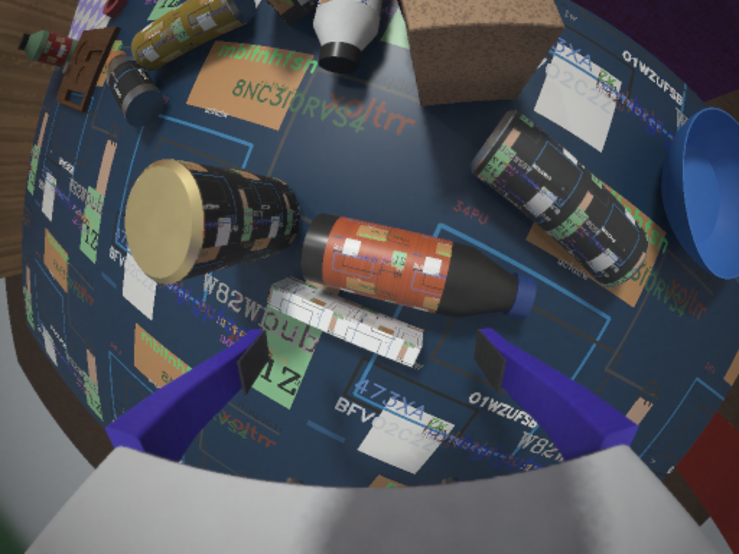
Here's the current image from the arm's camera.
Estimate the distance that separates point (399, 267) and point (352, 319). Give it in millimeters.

54 millimetres

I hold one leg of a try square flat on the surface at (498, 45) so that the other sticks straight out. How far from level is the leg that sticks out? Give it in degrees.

0 degrees

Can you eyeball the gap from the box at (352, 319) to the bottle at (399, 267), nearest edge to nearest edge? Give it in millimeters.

12 millimetres

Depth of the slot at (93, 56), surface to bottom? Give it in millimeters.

8 millimetres

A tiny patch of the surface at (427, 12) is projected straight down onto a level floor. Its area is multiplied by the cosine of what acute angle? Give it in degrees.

0 degrees

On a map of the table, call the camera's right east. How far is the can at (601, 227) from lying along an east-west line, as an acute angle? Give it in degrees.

35 degrees

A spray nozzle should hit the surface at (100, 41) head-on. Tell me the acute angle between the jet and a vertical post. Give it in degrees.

1 degree

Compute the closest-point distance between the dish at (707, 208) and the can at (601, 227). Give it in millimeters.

34 millimetres

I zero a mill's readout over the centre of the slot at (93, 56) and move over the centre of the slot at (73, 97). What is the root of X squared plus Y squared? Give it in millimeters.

72 millimetres

